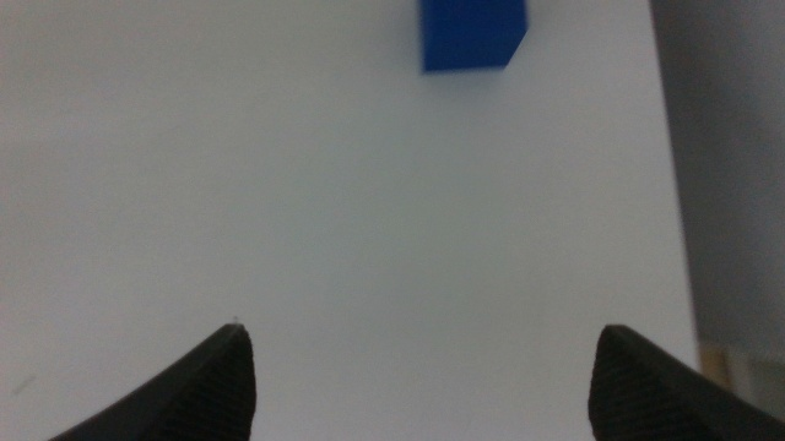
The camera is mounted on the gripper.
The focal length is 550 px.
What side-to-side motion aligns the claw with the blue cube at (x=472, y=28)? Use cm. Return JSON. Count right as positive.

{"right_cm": 3.2}

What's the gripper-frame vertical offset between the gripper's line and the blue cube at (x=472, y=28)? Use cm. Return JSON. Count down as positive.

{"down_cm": -6.4}

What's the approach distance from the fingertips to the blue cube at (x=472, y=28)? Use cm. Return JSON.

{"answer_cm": 18.9}

